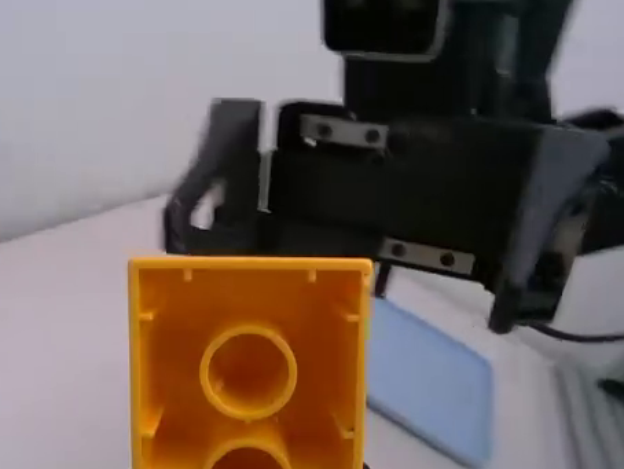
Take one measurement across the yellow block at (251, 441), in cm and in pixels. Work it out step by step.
Actual size ≈ 3.3 cm
Endpoints: (132, 441), (362, 441)
Size in pixels = 362 - 132 = 230 px
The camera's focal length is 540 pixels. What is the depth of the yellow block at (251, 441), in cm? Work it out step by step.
Distance = focal length * actual size / size in pixels = 540 * 3.3 / 230 = 7.7 cm
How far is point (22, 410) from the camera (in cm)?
40.9
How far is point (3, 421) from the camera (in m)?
0.394
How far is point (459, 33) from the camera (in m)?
0.187
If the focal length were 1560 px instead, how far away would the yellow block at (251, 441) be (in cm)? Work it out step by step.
Distance = focal length * actual size / size in pixels = 1560 * 3.3 / 230 = 22.4 cm
